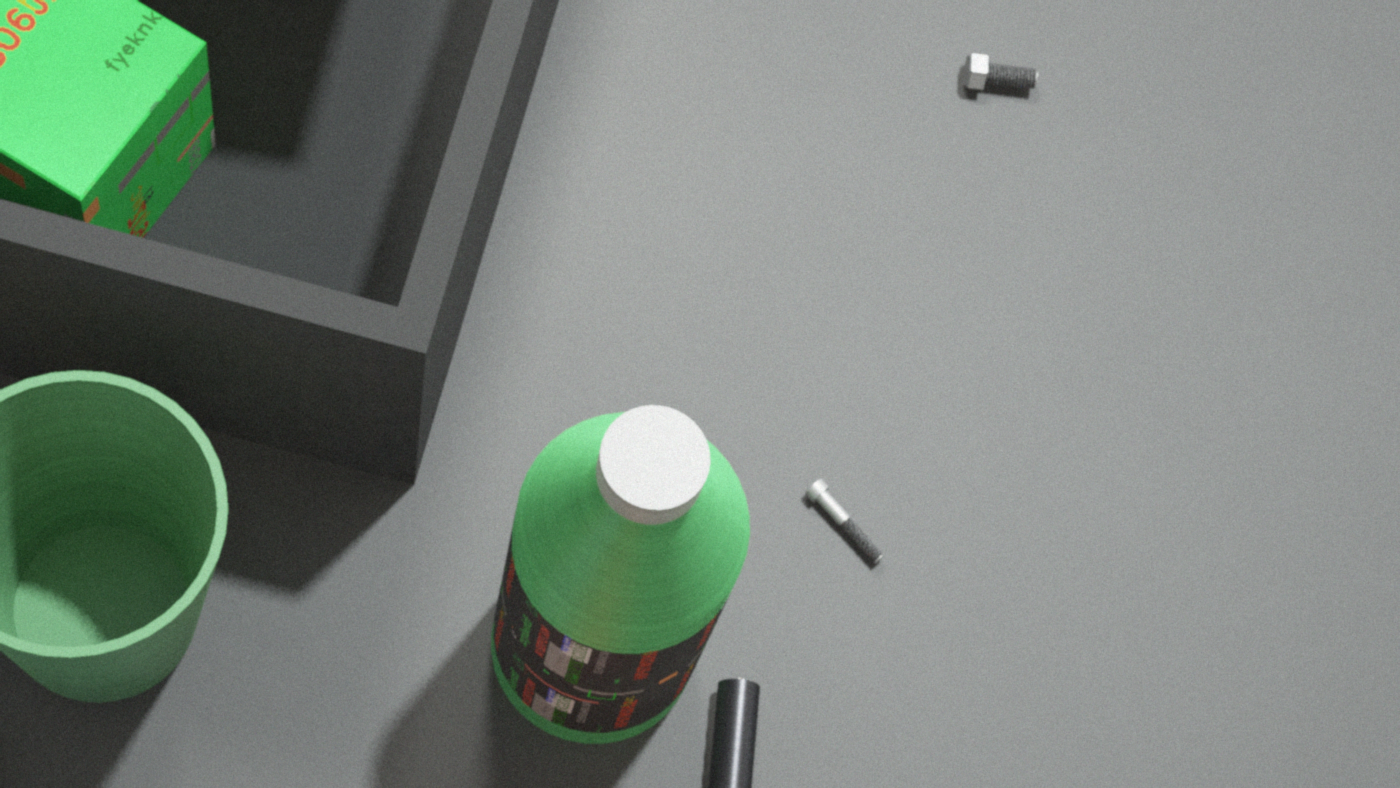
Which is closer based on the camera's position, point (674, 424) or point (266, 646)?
point (674, 424)

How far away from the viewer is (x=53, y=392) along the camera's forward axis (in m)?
0.799

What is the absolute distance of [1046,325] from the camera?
37.72 inches

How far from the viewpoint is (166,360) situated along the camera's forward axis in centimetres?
85.2

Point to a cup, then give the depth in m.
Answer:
[103, 532], 0.881 m

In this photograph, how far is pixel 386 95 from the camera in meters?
0.954

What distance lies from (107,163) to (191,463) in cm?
10.8

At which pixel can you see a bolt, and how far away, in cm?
(843, 519), 91.4 cm

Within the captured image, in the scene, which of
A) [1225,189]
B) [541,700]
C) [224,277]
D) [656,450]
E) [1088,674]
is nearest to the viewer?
[656,450]

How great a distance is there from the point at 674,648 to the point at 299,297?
6.05 inches

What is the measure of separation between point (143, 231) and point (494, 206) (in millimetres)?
121

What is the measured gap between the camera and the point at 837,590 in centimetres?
91.1

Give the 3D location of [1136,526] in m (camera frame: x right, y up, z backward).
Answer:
(0.154, -0.047, -0.934)

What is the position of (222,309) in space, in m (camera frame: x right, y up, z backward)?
(-0.144, 0.025, -0.801)

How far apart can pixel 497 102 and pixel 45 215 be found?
0.465 ft

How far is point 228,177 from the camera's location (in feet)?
3.066

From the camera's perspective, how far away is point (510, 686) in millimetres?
869

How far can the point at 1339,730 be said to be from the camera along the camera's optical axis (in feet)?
3.007

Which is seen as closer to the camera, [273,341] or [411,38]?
[273,341]
